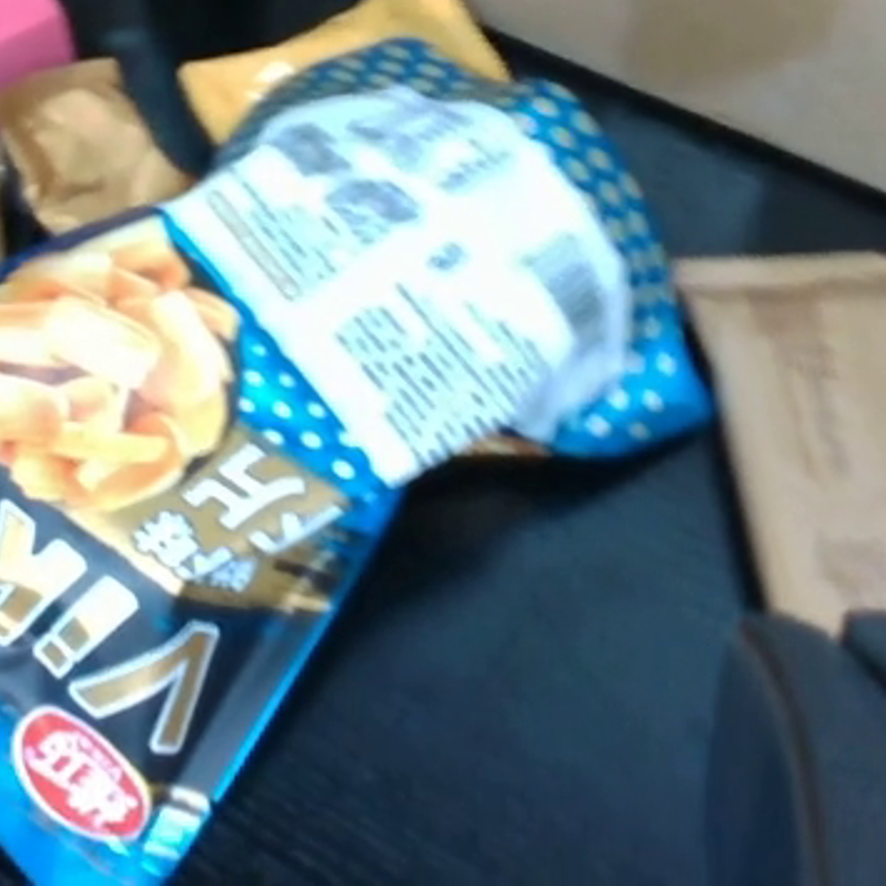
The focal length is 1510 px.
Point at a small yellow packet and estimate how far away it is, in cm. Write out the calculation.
Position in the image: (88, 160)
Edge pixels: (18, 171), (140, 120)
Size in the image = sqrt((140 - 18)**2 + (171 - 120)**2) = 132 px
Physical size ~ 3.9 cm
Depth = focal length * physical size / size in the image = 1510 * 3.9 / 132 = 44.6 cm
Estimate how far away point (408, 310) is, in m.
0.360
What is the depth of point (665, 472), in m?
0.397
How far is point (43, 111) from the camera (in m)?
0.436
